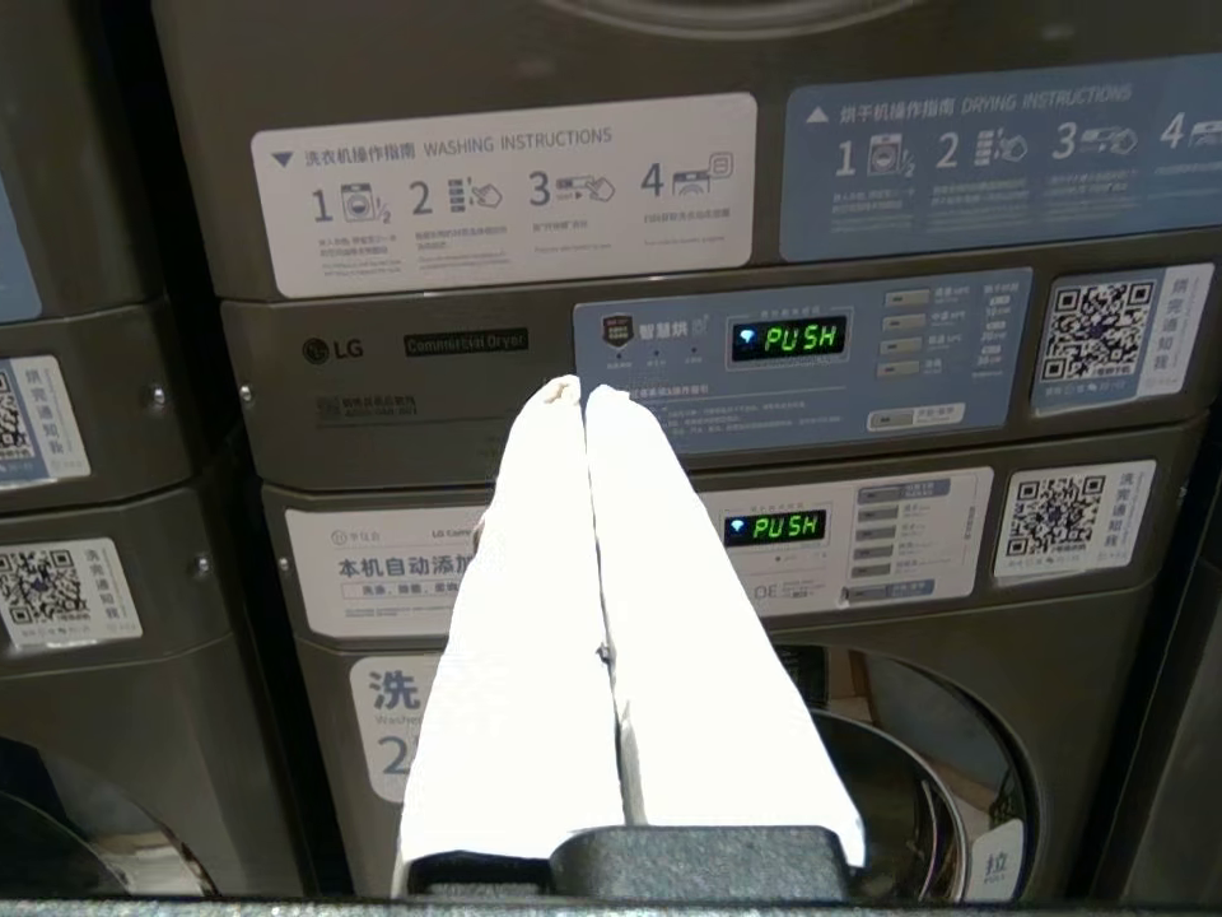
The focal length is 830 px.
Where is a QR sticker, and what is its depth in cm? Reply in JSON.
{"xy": [1101, 310], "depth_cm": 52.3}
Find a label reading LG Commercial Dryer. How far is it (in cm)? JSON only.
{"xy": [570, 192], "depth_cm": 48.0}
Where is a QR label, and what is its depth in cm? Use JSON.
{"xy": [61, 594], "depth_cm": 60.4}
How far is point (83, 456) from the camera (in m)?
0.562
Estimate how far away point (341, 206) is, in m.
0.485
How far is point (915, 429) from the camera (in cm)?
54.4
